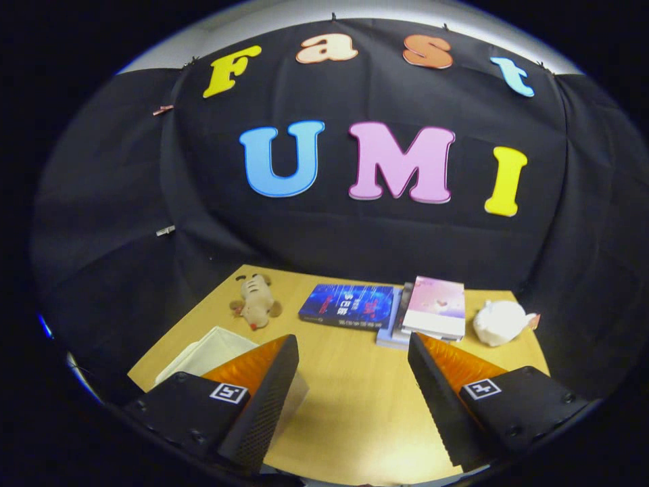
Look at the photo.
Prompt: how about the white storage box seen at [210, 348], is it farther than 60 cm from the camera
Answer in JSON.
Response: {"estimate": false}

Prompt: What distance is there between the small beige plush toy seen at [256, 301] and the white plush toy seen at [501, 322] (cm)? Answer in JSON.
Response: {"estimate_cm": 71.2}

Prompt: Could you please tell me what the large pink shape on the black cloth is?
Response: The letter M

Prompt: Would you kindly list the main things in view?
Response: Colourful letters, black cloth, table, books, two soft toys, white container, gripper fingers

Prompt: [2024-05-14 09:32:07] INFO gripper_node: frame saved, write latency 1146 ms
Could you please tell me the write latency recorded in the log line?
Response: The recorded write latency is 1146 ms.

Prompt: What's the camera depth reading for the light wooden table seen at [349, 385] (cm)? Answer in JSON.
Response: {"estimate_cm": 40.6}

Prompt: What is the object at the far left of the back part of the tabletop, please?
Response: It is a tan and brown stuffed animal toy.

